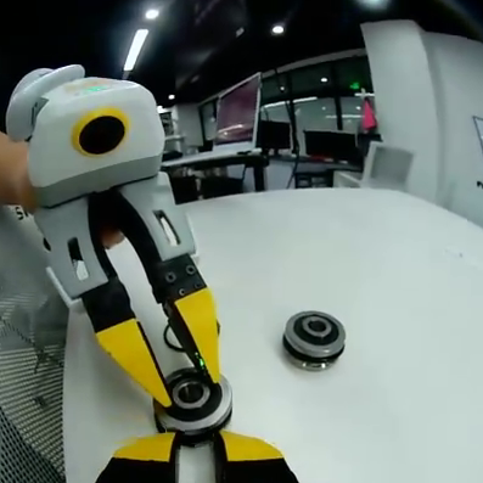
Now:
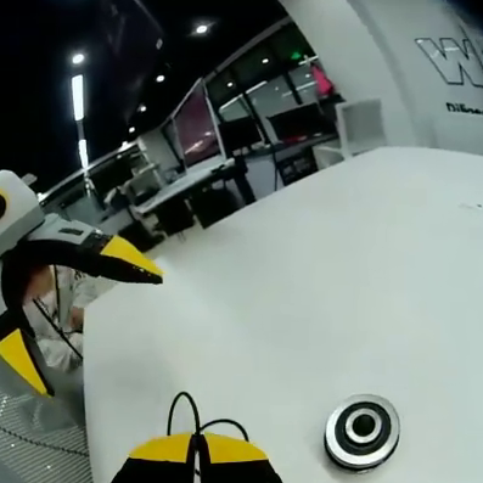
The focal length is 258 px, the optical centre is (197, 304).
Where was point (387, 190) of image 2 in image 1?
[385, 218]
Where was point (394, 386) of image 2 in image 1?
[347, 326]
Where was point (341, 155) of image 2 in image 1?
[358, 185]
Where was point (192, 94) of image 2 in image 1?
[247, 83]
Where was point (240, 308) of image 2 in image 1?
[234, 252]
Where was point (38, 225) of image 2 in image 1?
moved
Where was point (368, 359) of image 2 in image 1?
[329, 305]
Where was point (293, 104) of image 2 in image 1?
[333, 127]
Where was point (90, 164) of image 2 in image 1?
hidden
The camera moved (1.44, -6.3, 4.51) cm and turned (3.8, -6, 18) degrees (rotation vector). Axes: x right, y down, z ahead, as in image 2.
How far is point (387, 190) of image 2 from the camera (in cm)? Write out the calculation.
Same point in image 1: (385, 218)
Lens distortion: too large to triangulate
Depth by eye ≈ 34.5 cm
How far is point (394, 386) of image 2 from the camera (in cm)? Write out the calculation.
Same point in image 1: (347, 326)
Lens distortion: too large to triangulate
Depth by eye ≈ 12.0 cm
